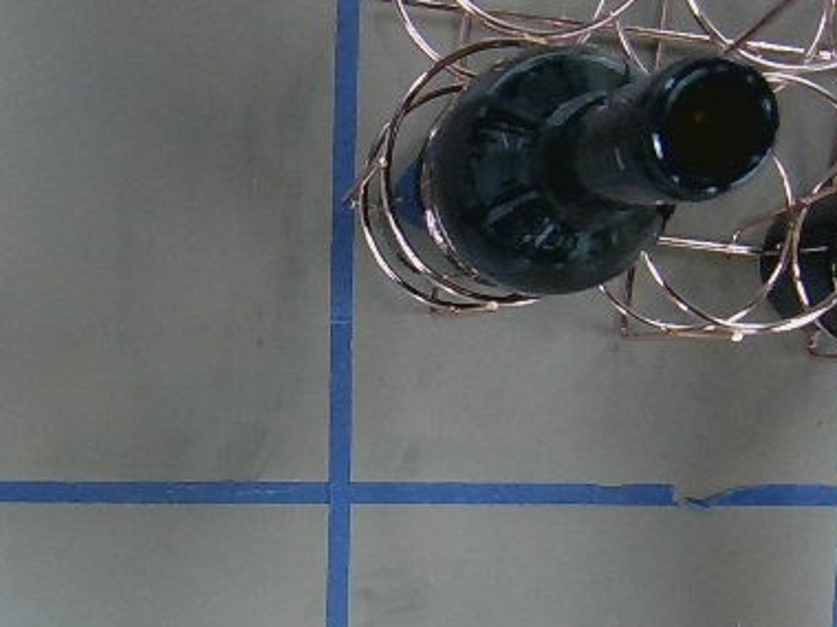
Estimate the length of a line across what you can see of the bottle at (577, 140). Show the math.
Physical size ≈ 6.6 cm
Edges: (514, 57), (655, 243)
Size in pixels = √((655 - 514)² + (243 - 57)²) = 233 px
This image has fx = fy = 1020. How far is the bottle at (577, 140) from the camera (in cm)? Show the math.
Distance from the camera = focal length × physical size / size in pixels = 1020 × 6.6 / 233 = 28.9 cm
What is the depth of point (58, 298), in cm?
44.8
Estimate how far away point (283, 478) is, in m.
0.46
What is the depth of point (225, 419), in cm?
45.7
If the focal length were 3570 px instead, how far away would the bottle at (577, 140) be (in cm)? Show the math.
Distance from the camera = focal length × physical size / size in pixels = 3570 × 6.6 / 233 = 101.1 cm
